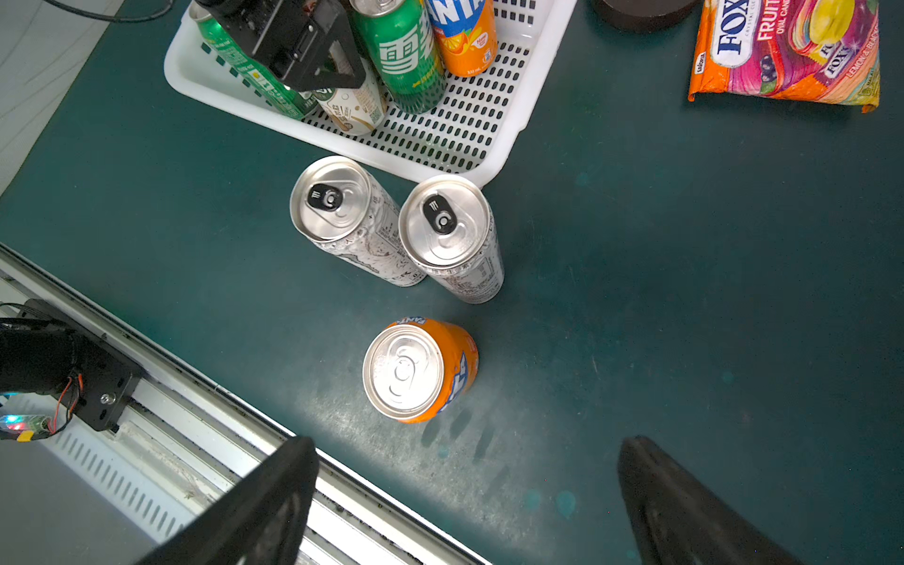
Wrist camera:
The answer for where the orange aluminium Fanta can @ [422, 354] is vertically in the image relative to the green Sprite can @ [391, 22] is down.
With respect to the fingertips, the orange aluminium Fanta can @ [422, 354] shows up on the left side of the frame.
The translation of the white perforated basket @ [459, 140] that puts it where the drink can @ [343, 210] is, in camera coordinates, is 0.072 metres to the left, 0.106 metres down and 0.163 metres back.
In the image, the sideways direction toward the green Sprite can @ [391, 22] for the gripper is left.
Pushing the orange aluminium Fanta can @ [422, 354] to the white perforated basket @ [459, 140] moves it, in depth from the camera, farther
